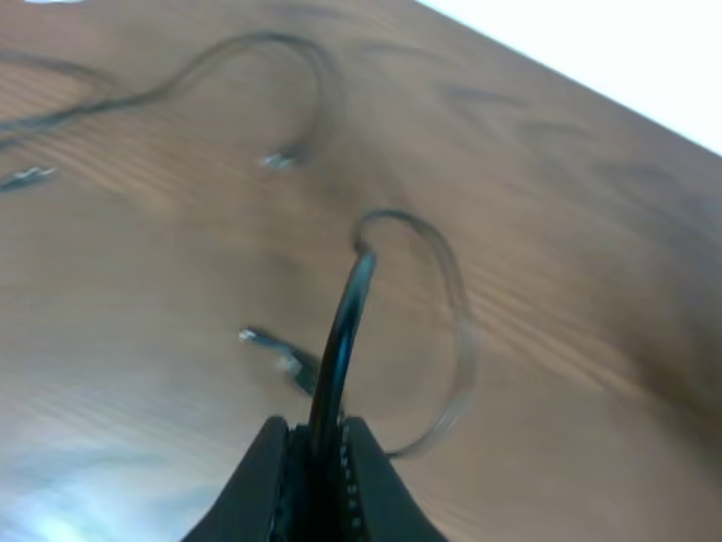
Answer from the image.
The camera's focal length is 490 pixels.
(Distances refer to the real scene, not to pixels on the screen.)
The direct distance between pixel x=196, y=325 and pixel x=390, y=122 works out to twenty-eight centimetres.
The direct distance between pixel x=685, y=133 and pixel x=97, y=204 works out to sixty-seven centimetres.
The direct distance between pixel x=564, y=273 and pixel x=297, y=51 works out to thirty-six centimetres.
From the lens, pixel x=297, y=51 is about forty-nine centimetres away.
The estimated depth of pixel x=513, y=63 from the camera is fifty-eight centimetres.
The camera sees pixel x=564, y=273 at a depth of fifty-three centimetres.
